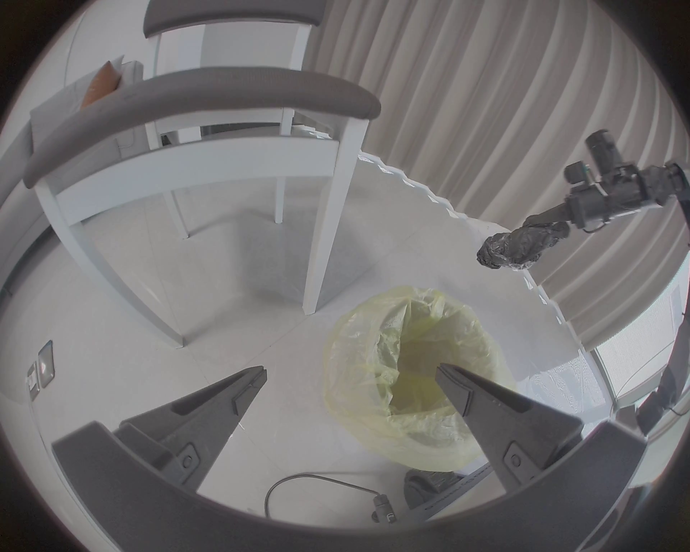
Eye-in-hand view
- What depth would a depth sensor at the camera report for the spot at pixel <374, 327>? (Unit: inches) Roughly is fine. Leave out the unit.
= 9
- which one closer to camera, the spot at pixel <371, 400> or the spot at pixel <196, 230>?
= spot at pixel <371, 400>
- What's the z-distance of the spot at pixel <306, 390> from the camera? (Unit: inches) Roughly is fine. Leave out the unit.
= 14
- How far back from the lens is the spot at pixel <271, 386>? (Unit: inches) Roughly is fine. Leave out the unit.
= 14
